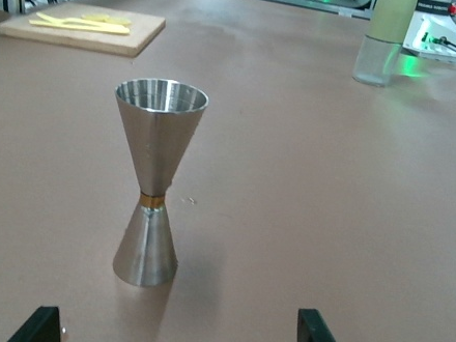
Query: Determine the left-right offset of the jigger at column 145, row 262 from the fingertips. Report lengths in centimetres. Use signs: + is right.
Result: -2.5
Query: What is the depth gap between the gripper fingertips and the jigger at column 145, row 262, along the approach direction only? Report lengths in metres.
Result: 0.073
